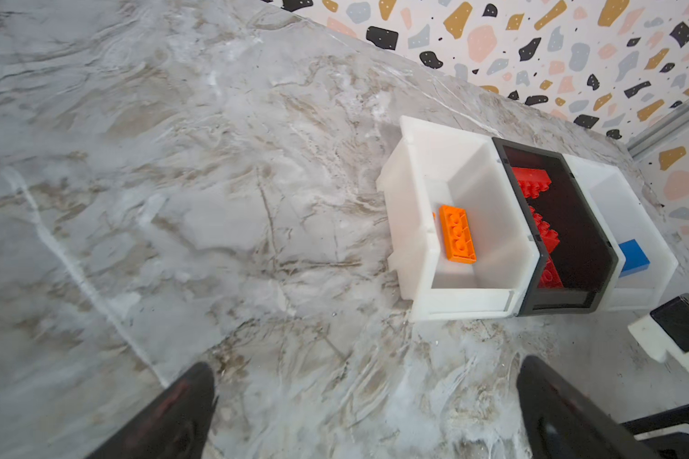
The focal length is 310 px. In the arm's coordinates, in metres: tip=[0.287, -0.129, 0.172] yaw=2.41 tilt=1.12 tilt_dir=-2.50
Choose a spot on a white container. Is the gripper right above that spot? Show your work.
White container: pixel (442, 168)
Where the gripper would land: (274, 415)
Gap right in the picture ≈ 0.162 m
Gap up in the picture ≈ 0.243 m
Picture right, in the arm's axes = (cos(yaw), sin(yaw)) = (cos(2.41), sin(2.41)) = (-0.744, 0.668)
Picture up, in the arm's axes = (-sin(yaw), cos(yaw)) = (-0.668, -0.744)
Move = gap right * picture right + gap up * picture up = 0.162 * (-0.744, 0.668) + 0.243 * (-0.668, -0.744) = (-0.283, -0.073) m
New position = tip + move = (0.287, -0.129) + (-0.283, -0.073) = (0.004, -0.202) m
Length of the move = sqrt((-0.283)^2 + (-0.073)^2) = 0.292 m
Lined up (within 0.02 m)? 0.292 >= 0.02, so no
